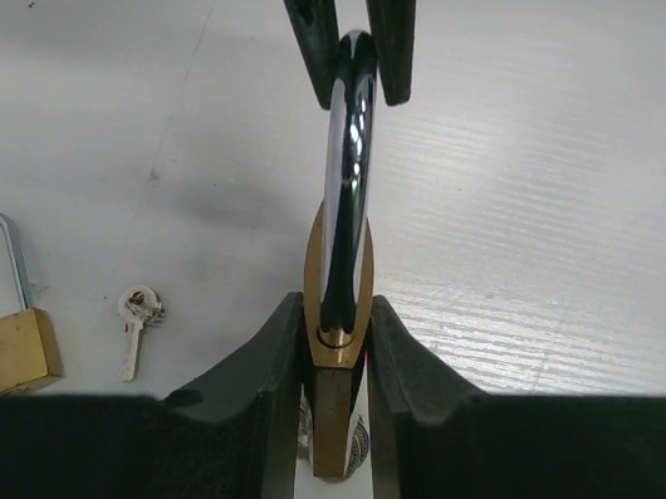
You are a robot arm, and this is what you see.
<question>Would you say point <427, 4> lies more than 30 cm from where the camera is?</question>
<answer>No.</answer>
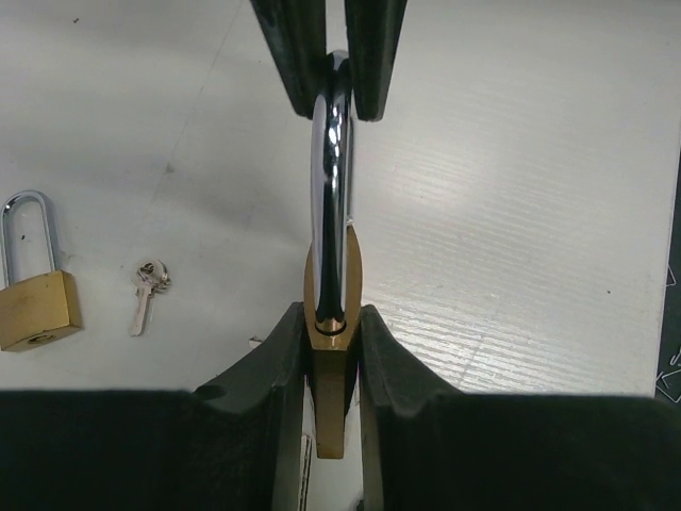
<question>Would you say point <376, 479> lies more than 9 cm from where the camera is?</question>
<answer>No.</answer>
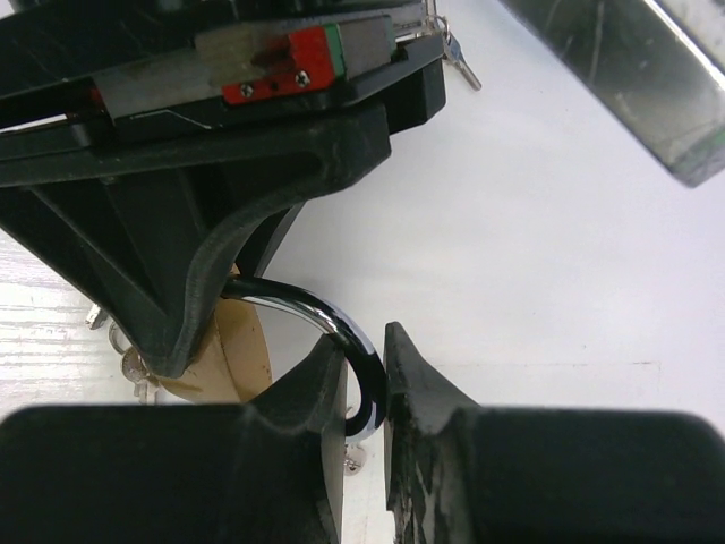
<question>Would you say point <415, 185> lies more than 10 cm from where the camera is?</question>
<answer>Yes.</answer>
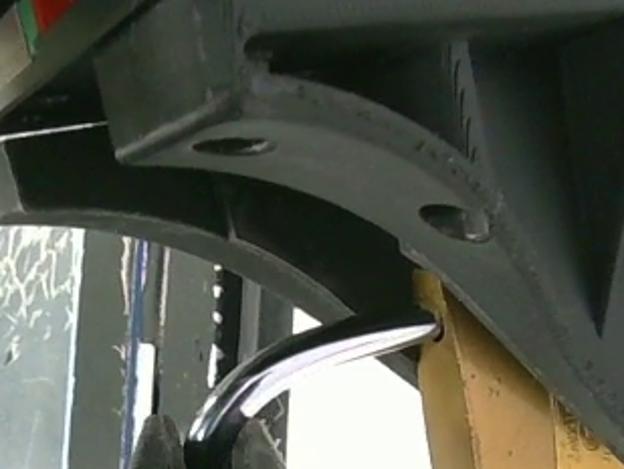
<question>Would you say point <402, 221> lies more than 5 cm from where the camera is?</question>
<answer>Yes.</answer>
